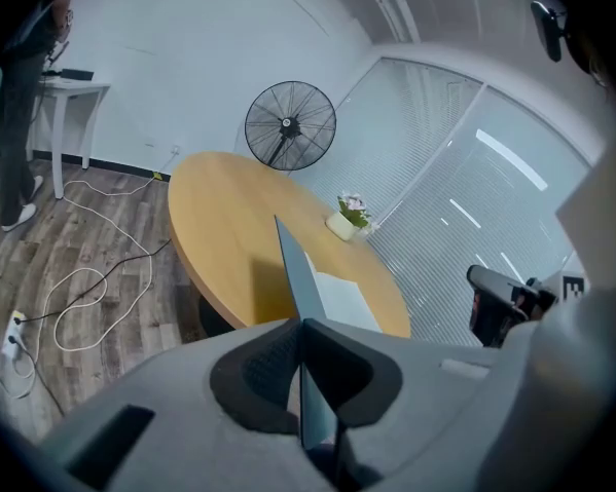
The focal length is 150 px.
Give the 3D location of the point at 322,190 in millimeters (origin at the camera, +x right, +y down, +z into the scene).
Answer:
(129, -488, 1313)

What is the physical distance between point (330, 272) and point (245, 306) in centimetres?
23.2

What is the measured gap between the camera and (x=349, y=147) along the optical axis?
1.174 metres

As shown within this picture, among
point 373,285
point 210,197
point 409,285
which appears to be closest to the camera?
point 210,197

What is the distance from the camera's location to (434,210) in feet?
2.638

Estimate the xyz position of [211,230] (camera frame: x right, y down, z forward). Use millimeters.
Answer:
(-147, -23, 210)

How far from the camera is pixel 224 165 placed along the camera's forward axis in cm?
42.1

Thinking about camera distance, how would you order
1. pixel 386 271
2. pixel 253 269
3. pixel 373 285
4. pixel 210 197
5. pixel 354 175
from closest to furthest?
pixel 253 269 < pixel 210 197 < pixel 373 285 < pixel 386 271 < pixel 354 175

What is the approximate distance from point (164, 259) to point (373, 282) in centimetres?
113.7

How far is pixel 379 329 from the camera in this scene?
1.011 feet

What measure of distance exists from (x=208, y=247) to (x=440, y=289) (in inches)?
43.64

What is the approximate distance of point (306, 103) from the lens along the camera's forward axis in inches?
39.07

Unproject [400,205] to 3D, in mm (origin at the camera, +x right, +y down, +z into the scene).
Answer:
(615, -263, 933)

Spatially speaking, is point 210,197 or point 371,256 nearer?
point 210,197

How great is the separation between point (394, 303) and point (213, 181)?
0.673m

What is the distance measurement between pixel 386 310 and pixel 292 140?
141.3 centimetres

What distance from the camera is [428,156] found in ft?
2.647

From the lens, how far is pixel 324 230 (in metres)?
0.572

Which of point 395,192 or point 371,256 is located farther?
point 395,192

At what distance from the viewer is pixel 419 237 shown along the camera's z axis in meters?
0.857

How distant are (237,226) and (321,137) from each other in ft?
4.343

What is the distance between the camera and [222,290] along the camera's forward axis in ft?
0.524

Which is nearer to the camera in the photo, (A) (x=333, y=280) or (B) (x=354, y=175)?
(A) (x=333, y=280)
